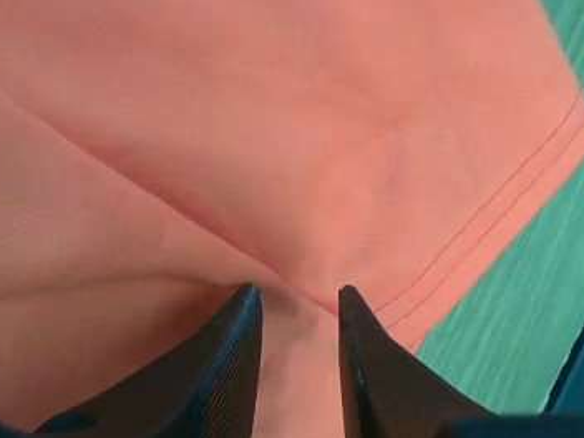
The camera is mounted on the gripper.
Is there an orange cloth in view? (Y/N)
Y
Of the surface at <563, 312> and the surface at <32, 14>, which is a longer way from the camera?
the surface at <563, 312>
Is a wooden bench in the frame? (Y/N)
N
